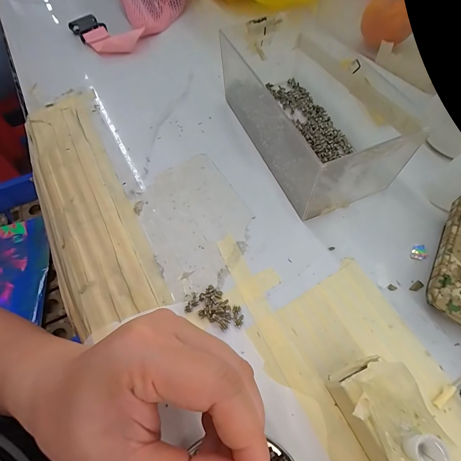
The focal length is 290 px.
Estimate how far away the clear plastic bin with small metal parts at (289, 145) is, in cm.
26.3
